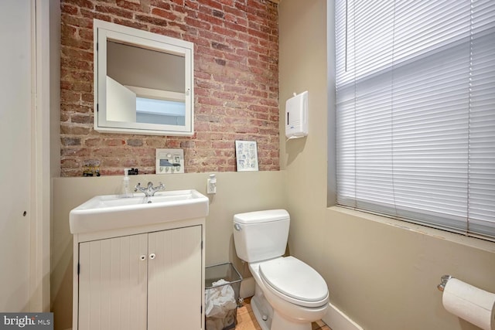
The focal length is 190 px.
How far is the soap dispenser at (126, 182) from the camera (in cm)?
137.6
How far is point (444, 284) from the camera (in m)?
0.847
